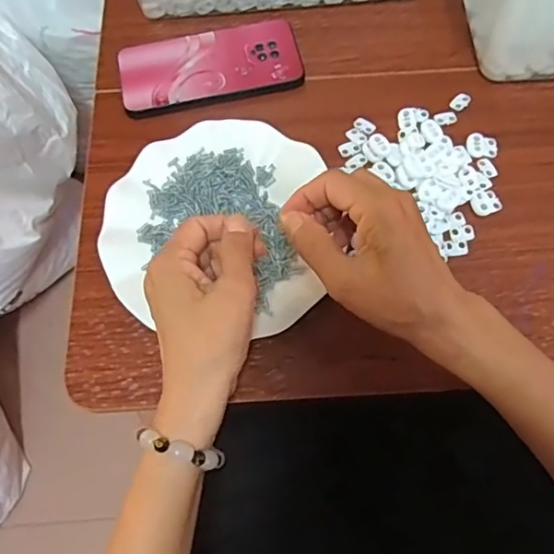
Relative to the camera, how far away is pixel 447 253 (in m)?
0.420

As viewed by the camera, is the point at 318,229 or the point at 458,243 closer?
the point at 318,229

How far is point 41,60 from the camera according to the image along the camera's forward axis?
28.60 inches

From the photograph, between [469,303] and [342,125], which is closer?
[469,303]

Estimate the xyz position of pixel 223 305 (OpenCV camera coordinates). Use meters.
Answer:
(-0.030, 0.016, 0.307)

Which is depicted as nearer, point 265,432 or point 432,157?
point 432,157

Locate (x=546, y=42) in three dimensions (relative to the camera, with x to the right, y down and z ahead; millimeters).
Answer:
(233, -202, 458)

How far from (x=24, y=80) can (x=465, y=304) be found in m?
0.662

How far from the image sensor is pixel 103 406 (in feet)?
1.281

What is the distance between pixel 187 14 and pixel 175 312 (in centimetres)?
35.0

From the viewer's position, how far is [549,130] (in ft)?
1.509

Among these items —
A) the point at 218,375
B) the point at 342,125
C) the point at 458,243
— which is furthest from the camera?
the point at 342,125

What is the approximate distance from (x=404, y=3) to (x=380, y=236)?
0.335 m

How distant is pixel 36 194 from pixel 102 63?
30.2cm

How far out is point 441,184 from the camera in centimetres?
43.0

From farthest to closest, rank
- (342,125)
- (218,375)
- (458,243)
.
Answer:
(342,125) > (458,243) > (218,375)

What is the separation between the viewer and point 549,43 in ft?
1.509

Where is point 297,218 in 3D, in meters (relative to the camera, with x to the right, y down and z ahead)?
(0.013, -0.036, 0.333)

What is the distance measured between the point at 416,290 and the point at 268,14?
1.156 feet

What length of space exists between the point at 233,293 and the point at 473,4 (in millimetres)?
375

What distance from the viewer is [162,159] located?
17.33 inches

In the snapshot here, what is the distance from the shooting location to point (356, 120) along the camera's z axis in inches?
18.37

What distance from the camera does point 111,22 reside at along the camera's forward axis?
1.723 ft
